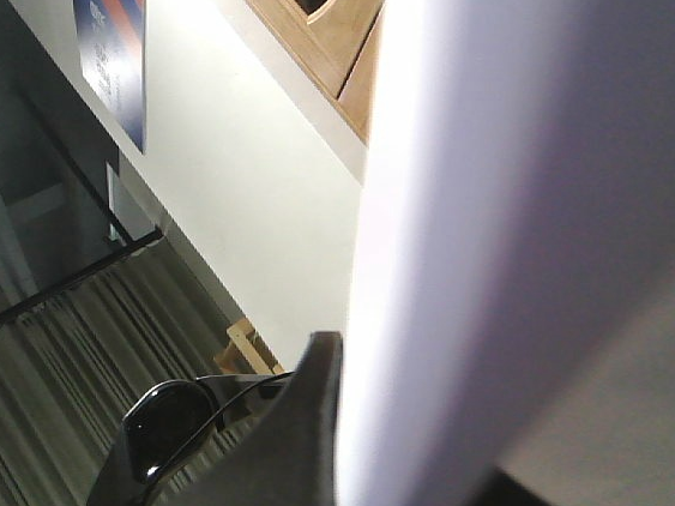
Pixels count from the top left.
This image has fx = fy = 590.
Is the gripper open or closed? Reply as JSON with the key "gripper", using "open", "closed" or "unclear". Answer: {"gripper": "unclear"}
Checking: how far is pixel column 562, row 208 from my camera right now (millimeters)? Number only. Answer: 68
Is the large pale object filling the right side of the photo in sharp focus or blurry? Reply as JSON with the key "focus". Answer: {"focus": "blurry"}
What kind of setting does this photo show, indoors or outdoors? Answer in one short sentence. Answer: It shows an indoor setting.
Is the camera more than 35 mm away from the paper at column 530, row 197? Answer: yes
